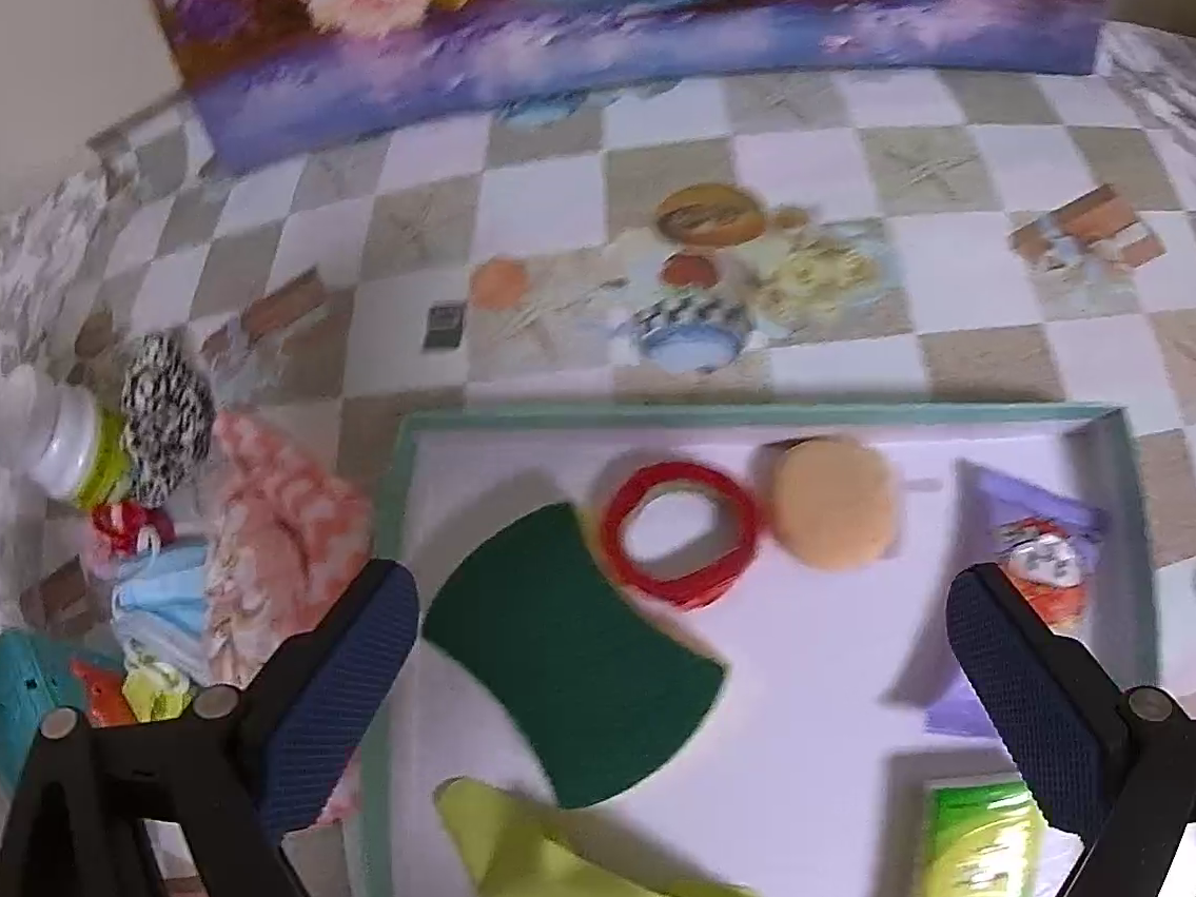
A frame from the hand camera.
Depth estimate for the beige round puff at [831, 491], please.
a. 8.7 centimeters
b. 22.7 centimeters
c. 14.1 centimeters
b. 22.7 centimeters
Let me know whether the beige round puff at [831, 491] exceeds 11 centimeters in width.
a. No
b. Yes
a. No
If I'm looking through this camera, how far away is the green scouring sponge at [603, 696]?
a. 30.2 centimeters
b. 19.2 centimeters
b. 19.2 centimeters
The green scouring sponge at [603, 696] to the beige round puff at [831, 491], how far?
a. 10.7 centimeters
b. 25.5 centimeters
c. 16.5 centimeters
a. 10.7 centimeters
